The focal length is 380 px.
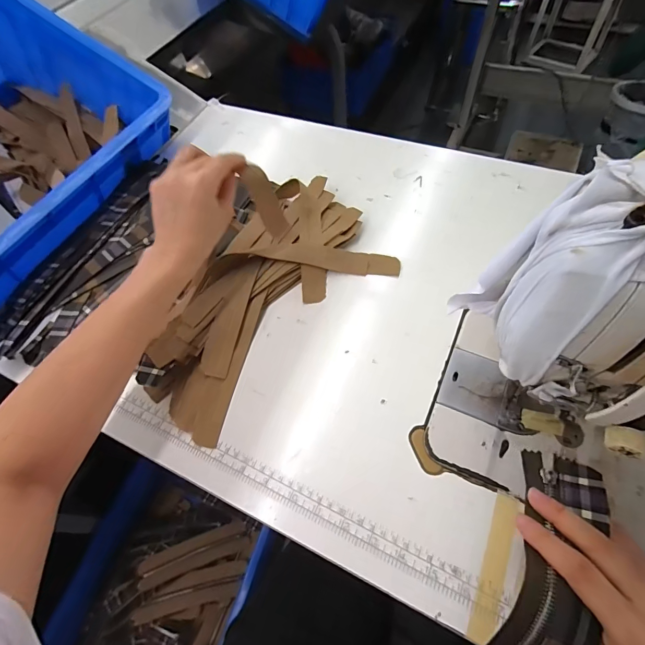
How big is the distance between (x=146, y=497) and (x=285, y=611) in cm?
71.3

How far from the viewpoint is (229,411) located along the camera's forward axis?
37.7 cm

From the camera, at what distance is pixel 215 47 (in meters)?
1.959

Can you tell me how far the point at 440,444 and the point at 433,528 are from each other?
0.069 metres

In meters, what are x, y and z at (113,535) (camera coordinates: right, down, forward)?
(-0.513, 0.523, 0.921)

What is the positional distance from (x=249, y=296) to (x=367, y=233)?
173mm

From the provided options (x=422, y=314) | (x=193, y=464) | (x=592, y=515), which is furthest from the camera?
(x=422, y=314)

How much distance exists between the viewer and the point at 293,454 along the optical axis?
0.351 meters

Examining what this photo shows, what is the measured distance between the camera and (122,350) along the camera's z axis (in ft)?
1.009

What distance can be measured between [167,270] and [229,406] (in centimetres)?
14.6

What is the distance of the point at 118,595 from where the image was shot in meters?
0.860

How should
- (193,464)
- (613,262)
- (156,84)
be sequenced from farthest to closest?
(156,84) > (193,464) > (613,262)

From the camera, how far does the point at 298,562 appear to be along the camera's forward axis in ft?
1.575

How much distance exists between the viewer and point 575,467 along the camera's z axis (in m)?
0.288

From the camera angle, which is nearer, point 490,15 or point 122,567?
point 122,567

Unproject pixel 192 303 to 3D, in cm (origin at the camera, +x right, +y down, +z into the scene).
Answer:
(-14.8, -2.2, 42.6)

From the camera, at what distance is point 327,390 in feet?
1.245

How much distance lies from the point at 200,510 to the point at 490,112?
201.4cm

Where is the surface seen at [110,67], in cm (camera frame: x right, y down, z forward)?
(-31.2, -37.5, 55.1)

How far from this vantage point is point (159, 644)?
32.44 inches

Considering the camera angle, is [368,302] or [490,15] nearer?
[368,302]

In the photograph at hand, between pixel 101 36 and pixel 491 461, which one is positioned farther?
pixel 101 36

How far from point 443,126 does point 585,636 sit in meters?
1.887
